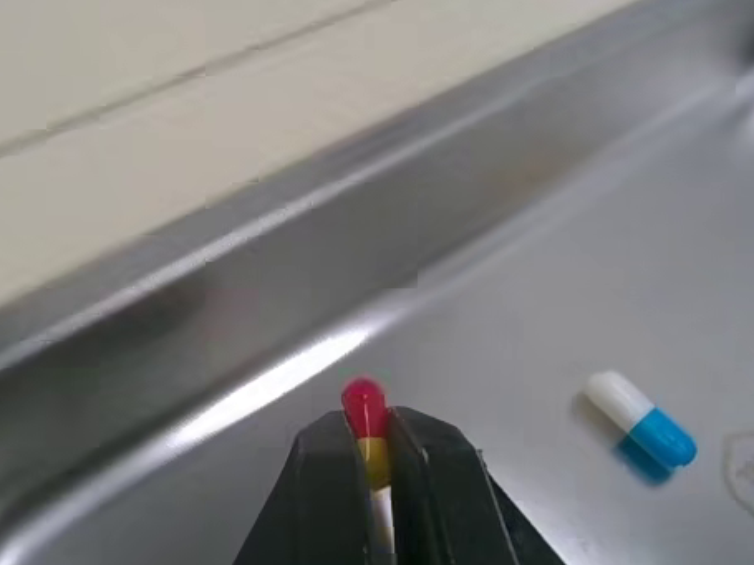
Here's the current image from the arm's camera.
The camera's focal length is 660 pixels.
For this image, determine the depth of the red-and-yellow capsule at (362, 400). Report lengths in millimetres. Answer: 112
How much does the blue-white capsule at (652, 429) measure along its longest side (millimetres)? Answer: 25
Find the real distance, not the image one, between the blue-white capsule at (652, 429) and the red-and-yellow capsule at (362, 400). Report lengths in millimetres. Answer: 60
